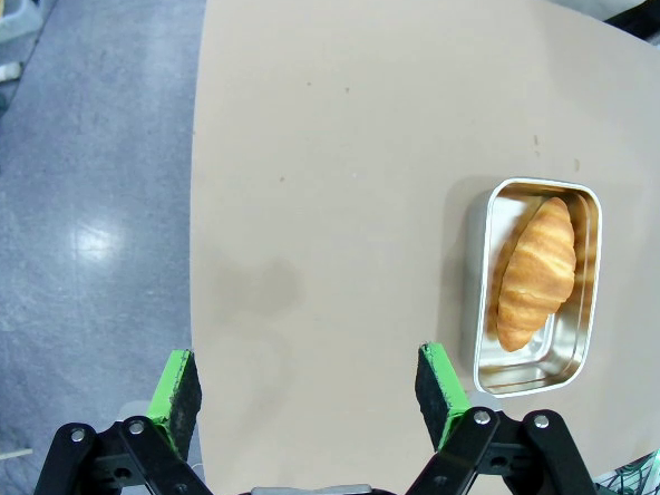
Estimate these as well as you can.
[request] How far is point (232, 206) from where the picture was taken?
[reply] 324 mm
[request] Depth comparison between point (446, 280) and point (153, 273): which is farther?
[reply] point (153, 273)
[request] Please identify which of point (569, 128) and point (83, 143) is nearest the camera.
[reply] point (569, 128)
